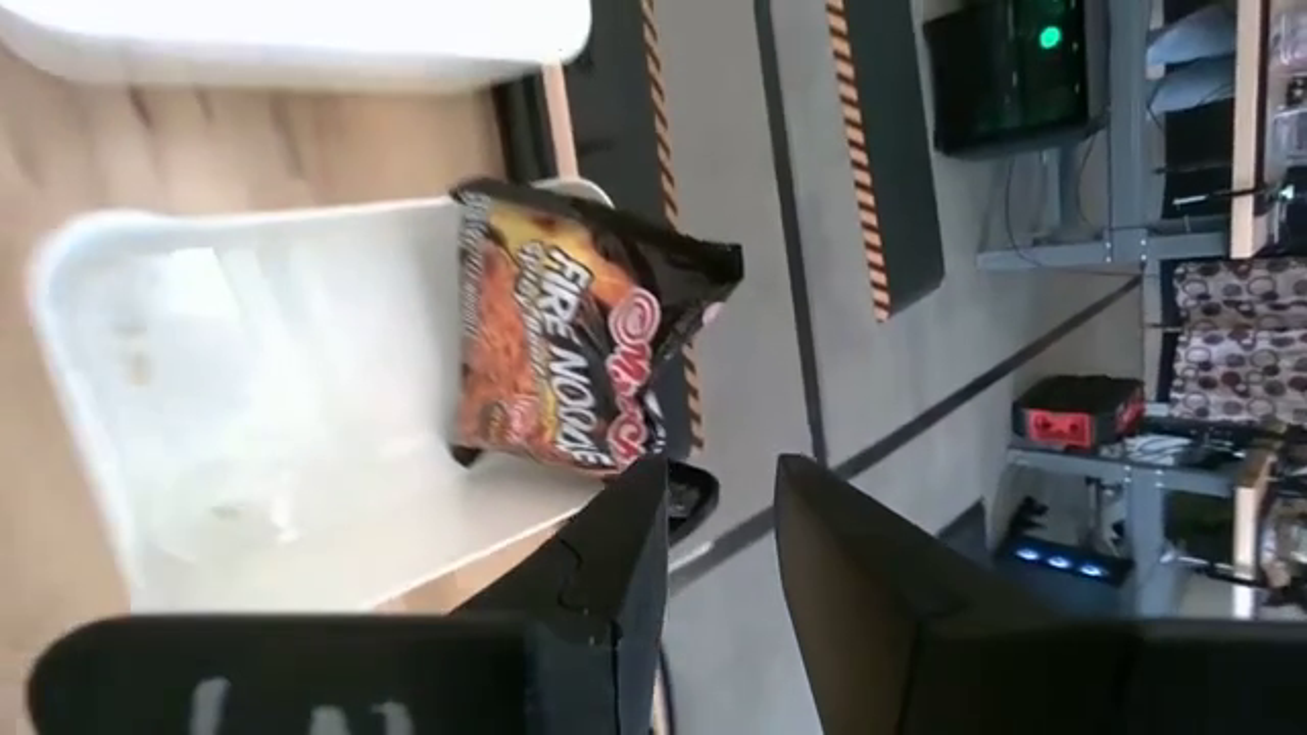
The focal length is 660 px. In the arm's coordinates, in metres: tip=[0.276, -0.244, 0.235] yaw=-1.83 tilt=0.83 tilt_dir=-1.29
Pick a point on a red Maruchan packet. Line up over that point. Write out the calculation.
Red Maruchan packet: pixel (593, 286)
Spot straight below the gripper: (310, 424)
Offset right in the image: about 0.064 m
Offset up in the image: about 0.053 m
Image right, in the arm's axes = (cos(yaw), sin(yaw)) = (cos(-1.83), sin(-1.83)) = (-0.256, -0.967)
Image up, in the arm's axes = (-sin(yaw), cos(yaw)) = (0.967, -0.256)
Move = offset right * image right + offset up * image up = 0.064 * (-0.256, -0.967) + 0.053 * (0.967, -0.256) = (0.035, -0.075) m
New position = tip + move = (0.276, -0.244) + (0.035, -0.075) = (0.311, -0.319) m
Distance to move = sqrt(0.035^2 + (-0.075)^2) = 0.083 m
Lined up already (within 0.02 m)? 0.083 >= 0.02, so no
